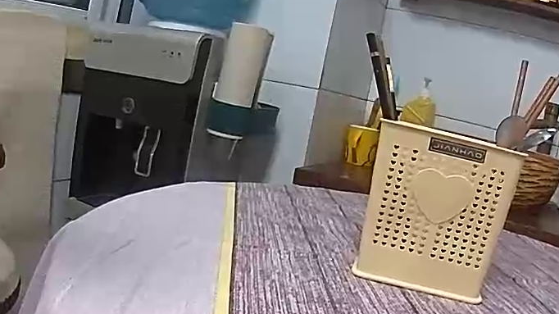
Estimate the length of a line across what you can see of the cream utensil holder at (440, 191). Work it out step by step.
Actual span: about 13.0 cm
Edges: (369, 196), (502, 227)
Apparent span = sqrt((502 - 369)^2 + (227 - 196)^2) = 137 px
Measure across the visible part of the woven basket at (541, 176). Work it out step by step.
Actual span: about 12.0 cm
Edges: (531, 207), (546, 155)
Apparent span = sqrt((546 - 531)^2 + (207 - 155)^2) = 54 px
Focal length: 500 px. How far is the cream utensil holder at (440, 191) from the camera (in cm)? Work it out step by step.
Distance = focal length * actual span / apparent span = 500 * 13.0 / 137 = 47.4 cm
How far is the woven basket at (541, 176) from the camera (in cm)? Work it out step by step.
Distance = focal length * actual span / apparent span = 500 * 12.0 / 54 = 111.1 cm
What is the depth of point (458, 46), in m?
1.391
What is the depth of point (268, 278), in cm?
43.6
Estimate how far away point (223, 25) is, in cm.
103.9
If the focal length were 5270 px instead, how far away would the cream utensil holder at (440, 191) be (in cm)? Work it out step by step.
Distance = focal length * actual span / apparent span = 5270 * 13.0 / 137 = 500.1 cm
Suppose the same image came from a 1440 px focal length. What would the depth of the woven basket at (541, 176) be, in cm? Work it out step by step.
Distance = focal length * actual span / apparent span = 1440 * 12.0 / 54 = 320.0 cm
